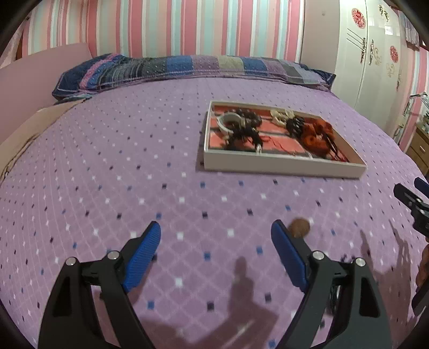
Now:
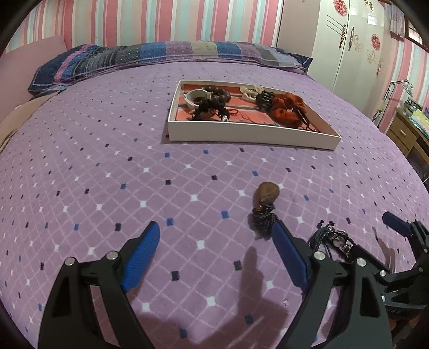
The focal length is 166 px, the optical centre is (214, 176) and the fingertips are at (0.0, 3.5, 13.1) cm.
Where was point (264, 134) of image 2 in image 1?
[297, 165]
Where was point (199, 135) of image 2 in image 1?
[234, 165]
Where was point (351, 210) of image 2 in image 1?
[372, 243]
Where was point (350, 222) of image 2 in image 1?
[369, 255]
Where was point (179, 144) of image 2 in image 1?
[214, 173]
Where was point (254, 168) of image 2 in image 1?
[287, 202]
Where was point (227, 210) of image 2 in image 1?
[261, 246]
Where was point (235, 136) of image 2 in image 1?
[269, 167]
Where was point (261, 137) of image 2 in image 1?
[293, 169]
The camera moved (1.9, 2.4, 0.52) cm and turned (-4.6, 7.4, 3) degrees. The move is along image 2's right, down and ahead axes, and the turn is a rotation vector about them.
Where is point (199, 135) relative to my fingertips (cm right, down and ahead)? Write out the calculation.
Same point in image 1: (234, 165)
Lens distortion: too large to triangulate
Depth by eye ~ 23.5 cm
Right of the camera ~ -2.3 cm
Down from the camera ~ -5.9 cm
Offset = (right, down, depth) - fingertips = (-2.3, -5.9, 23.5) - (0.0, 3.5, 13.1) = (-2.3, -9.4, 10.4) cm
Would closing now pinch that exact spot? no
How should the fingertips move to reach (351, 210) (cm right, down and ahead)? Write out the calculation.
Same point in image 1: (372, 243)
Lens distortion: too large to triangulate
Depth by eye ~ 17.1 cm
Right of the camera ~ 19.3 cm
Down from the camera ~ 4.9 cm
Offset = (right, down, depth) - fingertips = (19.3, 4.9, 17.1) - (0.0, 3.5, 13.1) = (19.3, 1.4, 4.0) cm
Would closing now pinch that exact spot? no
